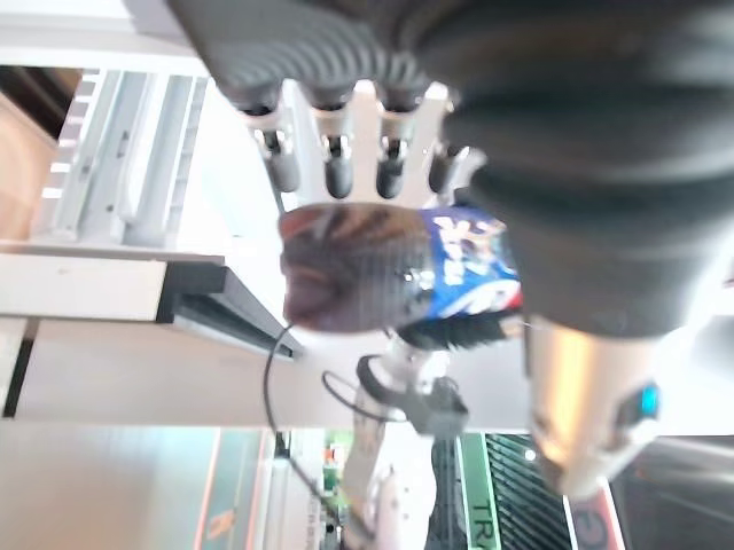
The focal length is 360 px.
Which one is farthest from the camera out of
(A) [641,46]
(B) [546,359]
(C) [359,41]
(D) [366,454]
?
(D) [366,454]

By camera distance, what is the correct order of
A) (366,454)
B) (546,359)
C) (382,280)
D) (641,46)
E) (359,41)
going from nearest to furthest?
1. (641,46)
2. (359,41)
3. (546,359)
4. (382,280)
5. (366,454)

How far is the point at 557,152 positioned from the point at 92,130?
1.354ft

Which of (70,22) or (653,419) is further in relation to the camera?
(70,22)

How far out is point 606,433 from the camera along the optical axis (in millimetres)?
89

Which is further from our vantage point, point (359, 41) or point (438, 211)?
point (438, 211)

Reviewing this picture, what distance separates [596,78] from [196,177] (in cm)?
33.6

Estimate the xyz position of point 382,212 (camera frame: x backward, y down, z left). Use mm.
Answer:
(-138, -32, -3)

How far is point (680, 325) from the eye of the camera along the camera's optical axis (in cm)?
6.2

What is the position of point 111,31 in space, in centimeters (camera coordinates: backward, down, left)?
(-29.9, -22.0, 21.7)

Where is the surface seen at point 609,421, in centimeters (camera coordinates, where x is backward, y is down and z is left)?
(-8.5, 2.9, -5.6)

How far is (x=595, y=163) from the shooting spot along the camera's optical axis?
0.048m

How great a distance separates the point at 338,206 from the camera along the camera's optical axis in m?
0.138

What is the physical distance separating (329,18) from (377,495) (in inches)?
10.76

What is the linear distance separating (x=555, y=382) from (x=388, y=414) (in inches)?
6.72

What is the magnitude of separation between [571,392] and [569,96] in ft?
0.209

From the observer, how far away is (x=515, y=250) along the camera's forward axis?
69 mm

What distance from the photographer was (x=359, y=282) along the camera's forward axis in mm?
130

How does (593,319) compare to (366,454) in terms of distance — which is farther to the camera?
(366,454)

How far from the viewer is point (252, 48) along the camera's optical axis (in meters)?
0.064

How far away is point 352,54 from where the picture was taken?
0.062m

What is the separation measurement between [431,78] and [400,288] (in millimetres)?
82

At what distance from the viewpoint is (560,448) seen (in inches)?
3.97
